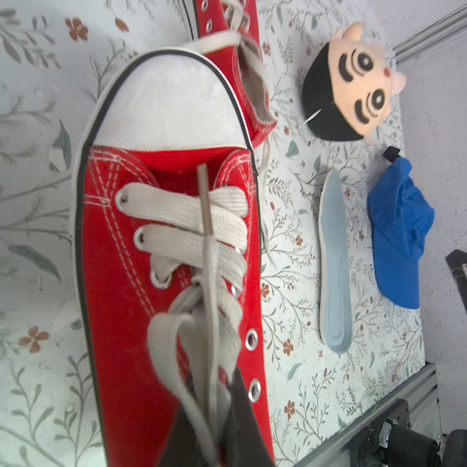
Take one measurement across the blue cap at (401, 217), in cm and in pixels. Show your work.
Physical size: about 26.0 cm
Endpoints: (396, 159), (411, 308)
Size in the image = sqrt((411 - 396)^2 + (308 - 159)^2) = 150 px
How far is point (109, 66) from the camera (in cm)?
20.3
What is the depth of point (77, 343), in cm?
17.1
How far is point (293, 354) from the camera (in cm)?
29.7
